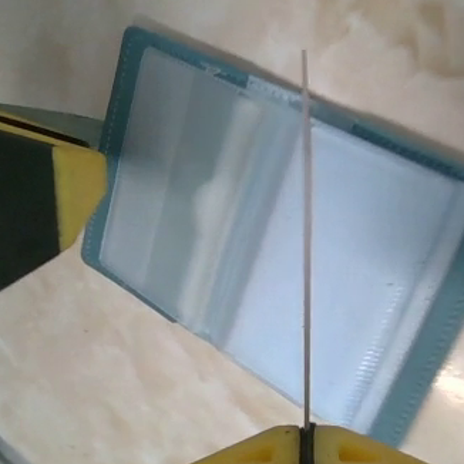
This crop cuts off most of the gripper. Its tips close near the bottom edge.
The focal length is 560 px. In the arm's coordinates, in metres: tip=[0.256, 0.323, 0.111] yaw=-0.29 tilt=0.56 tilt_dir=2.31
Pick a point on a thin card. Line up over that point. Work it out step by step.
Thin card: at (305, 238)
Spot straight below the gripper: (449, 308)
Error right in the picture ≈ -0.048 m
Error up in the picture ≈ 0.020 m
Picture right, in the arm's axes = (cos(yaw), sin(yaw)) = (cos(-0.29), sin(-0.29)) = (0.958, -0.286)
Picture up, in the arm's axes = (-sin(yaw), cos(yaw)) = (0.286, 0.958)
Move = error right · picture right + error up · picture up = -0.048 · (0.958, -0.286) + 0.020 · (0.286, 0.958) = (-0.040, 0.033) m
Goal = tip + move = (0.256, 0.323) + (-0.040, 0.033) = (0.216, 0.356) m
Length of the move = √((-0.040)² + 0.033²) = 0.052 m
Lined up already (within 0.02 m)? 0.052 ≥ 0.02, so no
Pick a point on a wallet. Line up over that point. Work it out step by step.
Wallet: at (419, 251)
Spot straight below the gripper: (449, 308)
Error right in the picture ≈ -0.009 m
Error up in the picture ≈ 0.018 m
Picture right, in the arm's axes = (cos(yaw), sin(yaw)) = (cos(-0.29), sin(-0.29)) = (0.958, -0.286)
Picture up, in the arm's axes = (-sin(yaw), cos(yaw)) = (0.286, 0.958)
Move = error right · picture right + error up · picture up = -0.009 · (0.958, -0.286) + 0.018 · (0.286, 0.958) = (-0.003, 0.020) m
Goal = tip + move = (0.256, 0.323) + (-0.003, 0.020) = (0.253, 0.343) m
Length of the move = √((-0.003)² + 0.020²) = 0.02022 m
Lined up already (within 0.02 m)? 0.02022 ≥ 0.02, so no
